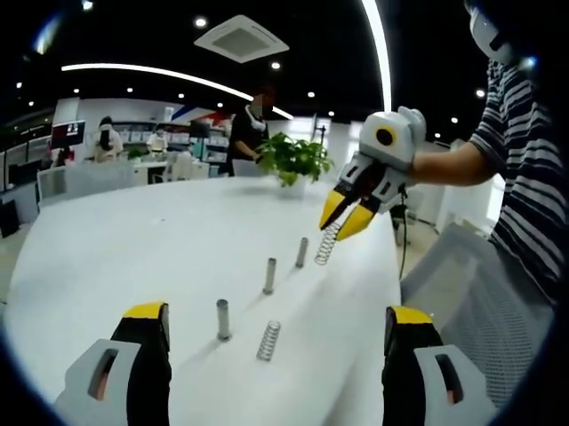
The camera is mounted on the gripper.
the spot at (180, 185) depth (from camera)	0.94 metres
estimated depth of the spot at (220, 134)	4.42 metres
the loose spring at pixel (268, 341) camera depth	0.18 metres
